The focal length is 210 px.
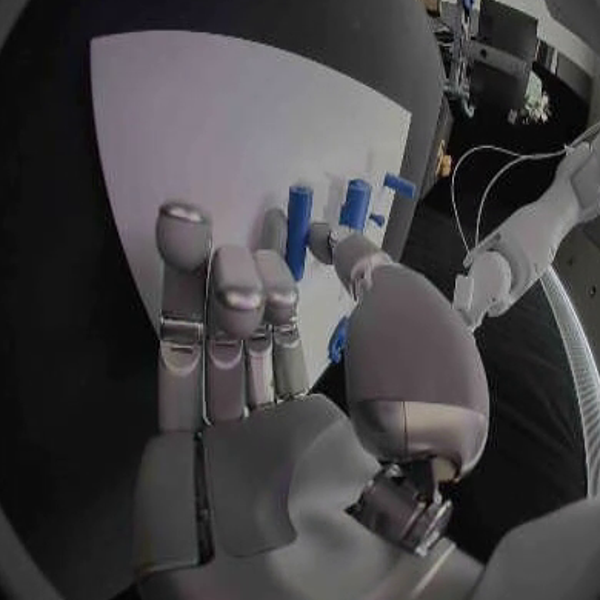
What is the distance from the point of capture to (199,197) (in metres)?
0.087

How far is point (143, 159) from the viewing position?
6.0 centimetres

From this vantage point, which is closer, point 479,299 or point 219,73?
point 219,73

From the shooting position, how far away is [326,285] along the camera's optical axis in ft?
0.776

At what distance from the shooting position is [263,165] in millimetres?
106

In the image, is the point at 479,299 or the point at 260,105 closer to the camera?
the point at 260,105

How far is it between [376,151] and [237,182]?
17.6 cm

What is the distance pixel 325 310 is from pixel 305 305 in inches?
2.36

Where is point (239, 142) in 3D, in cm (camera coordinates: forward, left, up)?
(8.9, 3.1, 6.3)

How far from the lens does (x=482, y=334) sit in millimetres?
1049

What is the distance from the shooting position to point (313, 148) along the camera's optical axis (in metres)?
0.128

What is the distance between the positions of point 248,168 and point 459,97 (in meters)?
1.227

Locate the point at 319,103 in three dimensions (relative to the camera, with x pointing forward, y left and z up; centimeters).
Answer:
(11.3, -1.2, 10.6)

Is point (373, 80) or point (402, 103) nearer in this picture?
point (373, 80)

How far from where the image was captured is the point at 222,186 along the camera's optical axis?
94 mm

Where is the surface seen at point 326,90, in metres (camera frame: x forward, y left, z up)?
(0.112, -0.018, 0.116)

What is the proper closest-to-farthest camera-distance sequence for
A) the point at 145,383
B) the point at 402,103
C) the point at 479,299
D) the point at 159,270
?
the point at 159,270, the point at 145,383, the point at 402,103, the point at 479,299

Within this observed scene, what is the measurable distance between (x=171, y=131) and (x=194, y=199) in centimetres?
2.8

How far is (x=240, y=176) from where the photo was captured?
99 mm

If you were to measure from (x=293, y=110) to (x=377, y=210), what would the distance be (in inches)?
8.13

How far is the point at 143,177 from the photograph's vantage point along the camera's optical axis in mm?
64

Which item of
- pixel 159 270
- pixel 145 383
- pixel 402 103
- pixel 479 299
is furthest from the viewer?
pixel 479 299

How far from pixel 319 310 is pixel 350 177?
0.127 m
